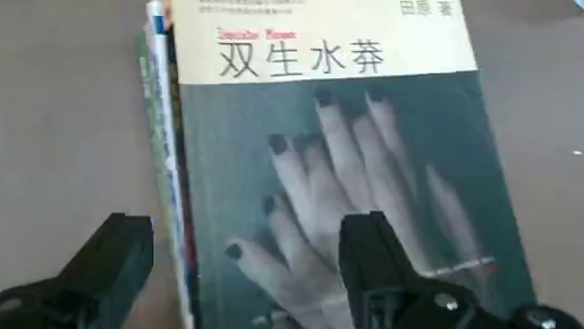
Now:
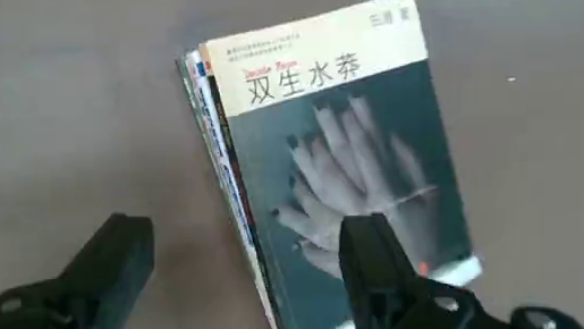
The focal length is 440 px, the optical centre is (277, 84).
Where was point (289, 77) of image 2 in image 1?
[283, 52]
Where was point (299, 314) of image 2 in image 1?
out of view
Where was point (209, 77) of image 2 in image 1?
[167, 31]
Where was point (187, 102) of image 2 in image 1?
[140, 91]
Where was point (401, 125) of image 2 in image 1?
[441, 155]
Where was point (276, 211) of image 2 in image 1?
[236, 249]
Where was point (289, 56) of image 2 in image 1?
[287, 25]
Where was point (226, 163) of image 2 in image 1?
[171, 166]
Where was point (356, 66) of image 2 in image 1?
[379, 59]
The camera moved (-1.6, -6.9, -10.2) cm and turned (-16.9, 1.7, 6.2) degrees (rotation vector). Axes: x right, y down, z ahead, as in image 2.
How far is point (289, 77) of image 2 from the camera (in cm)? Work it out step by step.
In image 1: (283, 52)
Lens distortion: small
With the camera's turn undone = (283, 52) rotated by (16.9, -1.7, -6.2) degrees = (259, -85)
Disparity in y = -85 - 77 = -162 px
Pixels from centre = -85 - 84 = -169 px
Depth = (focal length * move down - pixels from centre * move ahead) / disparity = (440 * (-6.9) - (-169) * (-10.2)) / (-162) = (-3036 - 1723.8) / (-162) = -4759.8 / (-162) = 29.4 cm
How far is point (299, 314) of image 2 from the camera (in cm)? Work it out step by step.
In image 1: out of view, so can't triangulate
Estimated depth ~ 28.7 cm
